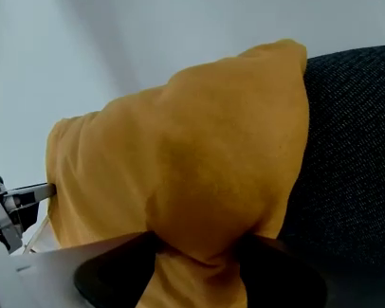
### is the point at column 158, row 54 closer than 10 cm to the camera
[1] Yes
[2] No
2

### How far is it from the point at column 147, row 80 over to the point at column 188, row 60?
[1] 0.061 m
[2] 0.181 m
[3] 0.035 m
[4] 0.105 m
4

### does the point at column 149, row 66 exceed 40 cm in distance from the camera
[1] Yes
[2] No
2

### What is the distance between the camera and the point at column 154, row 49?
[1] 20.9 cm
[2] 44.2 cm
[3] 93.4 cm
1

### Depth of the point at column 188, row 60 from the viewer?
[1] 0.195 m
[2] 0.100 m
1

